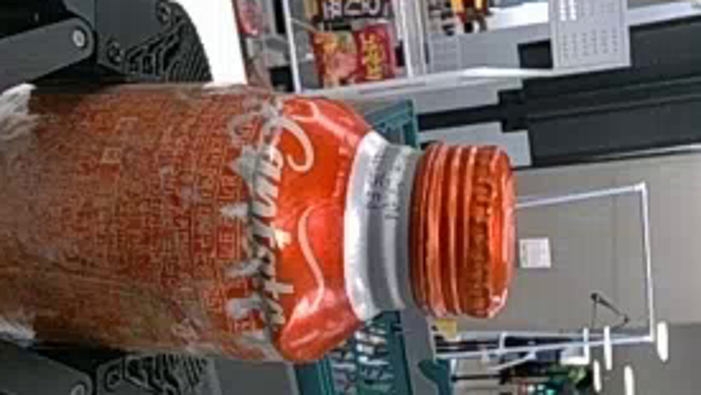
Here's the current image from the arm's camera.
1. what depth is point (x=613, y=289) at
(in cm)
215.1
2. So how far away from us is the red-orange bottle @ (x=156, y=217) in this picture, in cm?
12.3
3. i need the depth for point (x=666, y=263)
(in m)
2.077
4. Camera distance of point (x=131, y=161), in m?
0.129
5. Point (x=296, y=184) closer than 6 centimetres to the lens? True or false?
False
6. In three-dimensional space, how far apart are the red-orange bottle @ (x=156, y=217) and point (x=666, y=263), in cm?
236.9
